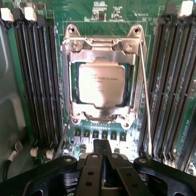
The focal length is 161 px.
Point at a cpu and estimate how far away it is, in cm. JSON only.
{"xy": [100, 83], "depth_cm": 15.3}
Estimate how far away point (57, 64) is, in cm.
15.8
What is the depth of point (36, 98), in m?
0.177
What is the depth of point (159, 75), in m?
0.146
